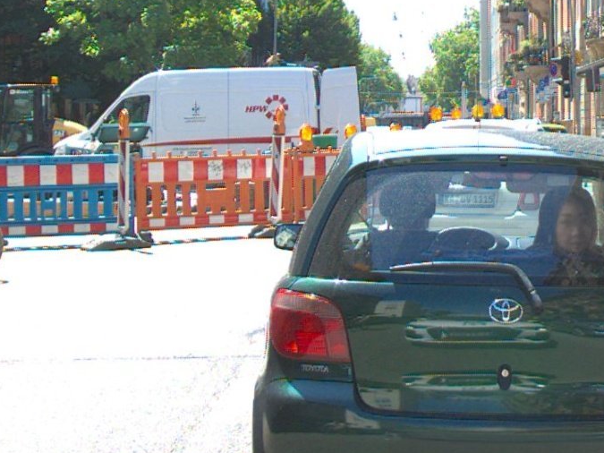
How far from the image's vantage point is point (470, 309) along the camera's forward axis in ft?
14.4

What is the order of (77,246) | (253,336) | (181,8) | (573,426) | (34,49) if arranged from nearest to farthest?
(573,426), (253,336), (77,246), (181,8), (34,49)

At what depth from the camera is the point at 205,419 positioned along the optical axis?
7.80 meters

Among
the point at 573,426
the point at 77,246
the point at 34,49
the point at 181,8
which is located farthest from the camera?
the point at 34,49

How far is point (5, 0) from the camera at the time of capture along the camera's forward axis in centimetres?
4342

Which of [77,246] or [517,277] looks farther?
[77,246]

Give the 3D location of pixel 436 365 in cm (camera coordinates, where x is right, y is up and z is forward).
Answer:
(42, -41, 449)

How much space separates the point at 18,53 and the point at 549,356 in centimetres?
4001

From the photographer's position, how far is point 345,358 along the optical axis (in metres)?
4.58

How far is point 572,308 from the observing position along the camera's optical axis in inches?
176

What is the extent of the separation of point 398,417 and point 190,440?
2.98m

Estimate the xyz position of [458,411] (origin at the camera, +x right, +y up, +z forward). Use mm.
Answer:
(478, -536, 4422)

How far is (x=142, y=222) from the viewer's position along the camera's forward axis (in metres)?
22.5

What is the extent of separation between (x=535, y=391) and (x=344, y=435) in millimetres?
603

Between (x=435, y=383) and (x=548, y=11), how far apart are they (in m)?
69.2

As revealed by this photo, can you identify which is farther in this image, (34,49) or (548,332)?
(34,49)

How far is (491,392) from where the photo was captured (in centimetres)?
440

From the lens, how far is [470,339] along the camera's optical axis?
4403mm

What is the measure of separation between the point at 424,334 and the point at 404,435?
29 cm

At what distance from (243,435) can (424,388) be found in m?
3.04

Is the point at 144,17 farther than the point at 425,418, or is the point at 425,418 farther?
the point at 144,17

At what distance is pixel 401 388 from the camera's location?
14.5 feet

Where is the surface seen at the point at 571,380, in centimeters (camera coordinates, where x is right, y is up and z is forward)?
(82, -45, 437)
